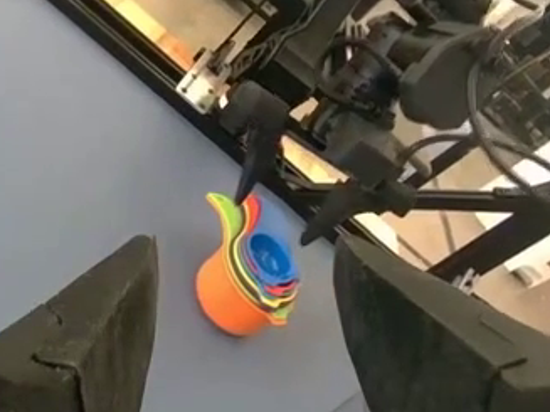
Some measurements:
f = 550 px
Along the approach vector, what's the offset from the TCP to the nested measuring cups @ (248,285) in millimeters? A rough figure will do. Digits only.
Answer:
305
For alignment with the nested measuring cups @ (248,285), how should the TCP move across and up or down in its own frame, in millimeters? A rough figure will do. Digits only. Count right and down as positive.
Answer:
(31, 200)
